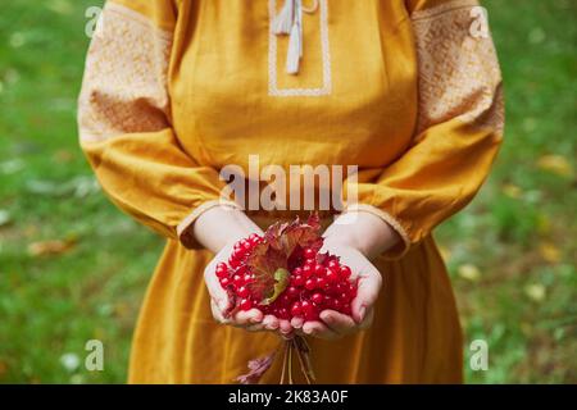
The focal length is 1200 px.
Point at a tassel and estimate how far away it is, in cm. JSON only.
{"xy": [294, 51], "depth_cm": 129.1}
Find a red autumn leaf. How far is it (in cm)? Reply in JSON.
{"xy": [280, 254], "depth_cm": 117.9}
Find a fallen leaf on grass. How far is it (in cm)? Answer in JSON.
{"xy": [50, 247], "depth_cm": 243.6}
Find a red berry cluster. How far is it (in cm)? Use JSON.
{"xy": [301, 287], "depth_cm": 118.0}
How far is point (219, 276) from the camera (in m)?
1.21
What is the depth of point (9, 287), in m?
2.29
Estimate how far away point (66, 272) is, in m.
2.36
